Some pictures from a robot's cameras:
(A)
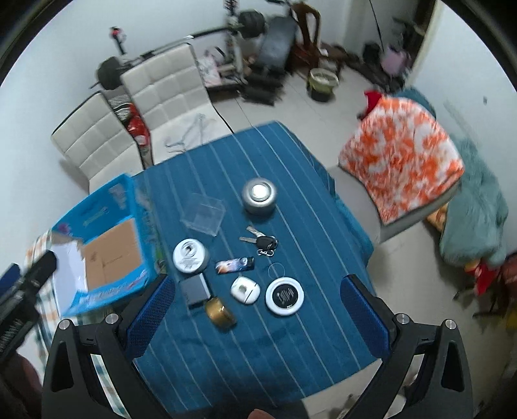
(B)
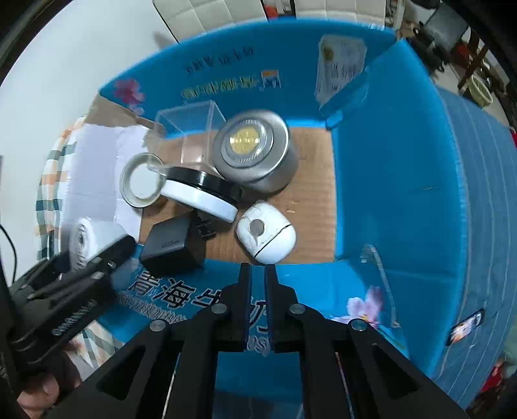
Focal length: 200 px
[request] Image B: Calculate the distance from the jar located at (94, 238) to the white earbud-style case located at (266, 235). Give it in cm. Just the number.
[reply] 13.7
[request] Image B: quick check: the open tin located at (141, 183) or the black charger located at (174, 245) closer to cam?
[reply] black charger
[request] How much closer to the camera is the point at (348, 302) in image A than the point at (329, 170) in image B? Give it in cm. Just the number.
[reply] 7.5
